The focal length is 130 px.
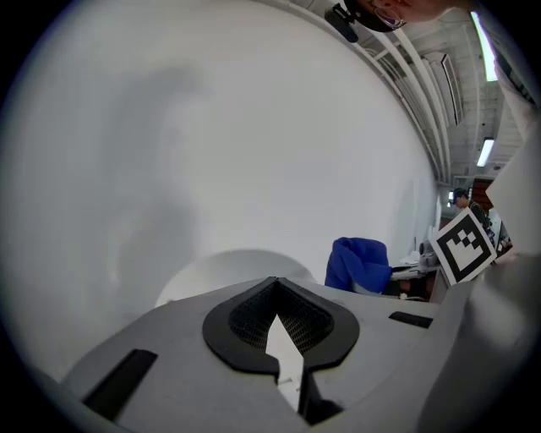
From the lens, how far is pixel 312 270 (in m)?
0.664

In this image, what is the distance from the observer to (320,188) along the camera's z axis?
597mm

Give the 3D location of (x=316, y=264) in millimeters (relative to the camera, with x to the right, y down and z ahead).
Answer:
(242, 270, 668)

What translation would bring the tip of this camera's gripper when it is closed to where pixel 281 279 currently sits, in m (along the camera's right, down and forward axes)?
(-0.001, 0.002, -0.006)

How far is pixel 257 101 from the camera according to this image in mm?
423

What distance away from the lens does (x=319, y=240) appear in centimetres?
64.7

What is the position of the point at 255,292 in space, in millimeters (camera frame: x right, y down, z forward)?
(-12, 55, 83)

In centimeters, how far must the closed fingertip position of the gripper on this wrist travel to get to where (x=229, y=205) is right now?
40.1

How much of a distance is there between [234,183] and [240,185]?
0.024 meters

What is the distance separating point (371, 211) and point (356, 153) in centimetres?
42.7

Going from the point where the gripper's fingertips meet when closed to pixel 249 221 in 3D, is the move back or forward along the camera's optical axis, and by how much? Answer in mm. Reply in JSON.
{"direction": "forward", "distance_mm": 388}

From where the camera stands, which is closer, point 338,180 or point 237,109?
point 237,109

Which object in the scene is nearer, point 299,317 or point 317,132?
point 299,317

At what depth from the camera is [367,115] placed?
2.205ft

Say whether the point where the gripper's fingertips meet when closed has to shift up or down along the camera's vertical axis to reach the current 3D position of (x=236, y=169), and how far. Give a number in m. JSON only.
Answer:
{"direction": "up", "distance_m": 0.226}

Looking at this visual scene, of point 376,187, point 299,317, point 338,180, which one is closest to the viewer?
point 299,317

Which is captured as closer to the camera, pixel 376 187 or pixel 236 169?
pixel 236 169

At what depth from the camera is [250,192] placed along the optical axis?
0.481m

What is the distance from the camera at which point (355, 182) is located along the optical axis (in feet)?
2.256

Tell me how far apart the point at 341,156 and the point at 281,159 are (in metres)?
0.380

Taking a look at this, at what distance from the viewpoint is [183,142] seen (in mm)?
362

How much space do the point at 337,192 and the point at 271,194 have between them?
380 millimetres

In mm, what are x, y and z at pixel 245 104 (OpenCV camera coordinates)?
(-111, -449, 411)

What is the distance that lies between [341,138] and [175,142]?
79.8 cm

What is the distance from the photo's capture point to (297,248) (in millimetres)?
603

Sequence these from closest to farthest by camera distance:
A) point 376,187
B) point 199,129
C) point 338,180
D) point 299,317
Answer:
point 299,317 → point 199,129 → point 338,180 → point 376,187

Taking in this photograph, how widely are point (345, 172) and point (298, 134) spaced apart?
341 millimetres
